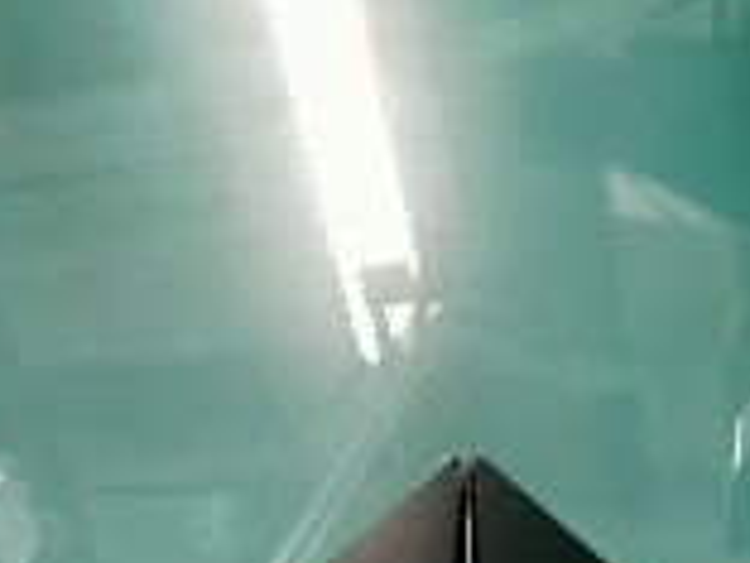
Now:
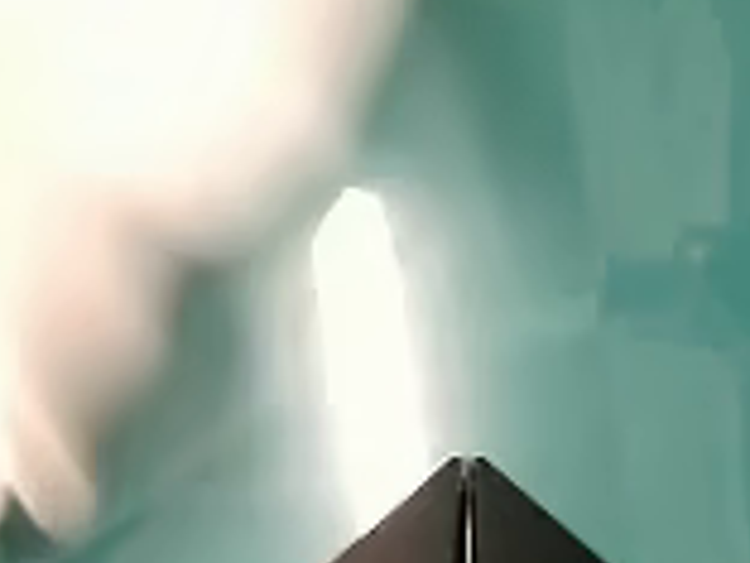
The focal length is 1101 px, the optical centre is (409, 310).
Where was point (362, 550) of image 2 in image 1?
on the gripper
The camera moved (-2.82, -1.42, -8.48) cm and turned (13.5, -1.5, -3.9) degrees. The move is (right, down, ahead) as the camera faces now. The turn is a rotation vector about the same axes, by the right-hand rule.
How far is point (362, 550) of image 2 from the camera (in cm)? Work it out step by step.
Match in image 1: it moves with the camera, so can't triangulate
Estimated depth ~ 15.4 cm
